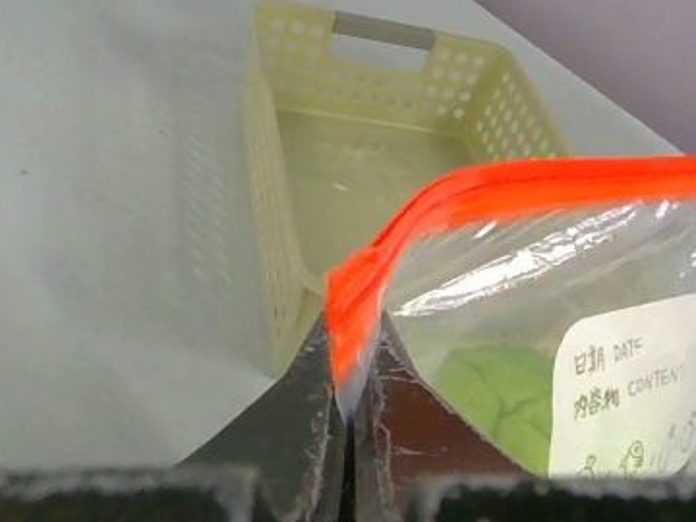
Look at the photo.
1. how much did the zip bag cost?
i can't tell the bag's price from a photo.
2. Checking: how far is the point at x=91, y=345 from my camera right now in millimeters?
428 mm.
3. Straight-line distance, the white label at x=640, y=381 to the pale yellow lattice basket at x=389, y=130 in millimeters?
467 mm.
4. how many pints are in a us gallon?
8 pints
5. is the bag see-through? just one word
yes
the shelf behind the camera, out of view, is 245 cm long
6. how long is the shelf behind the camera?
the shelf is 245 cm long.
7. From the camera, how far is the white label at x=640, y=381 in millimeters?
217 mm.
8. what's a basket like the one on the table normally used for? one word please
storage
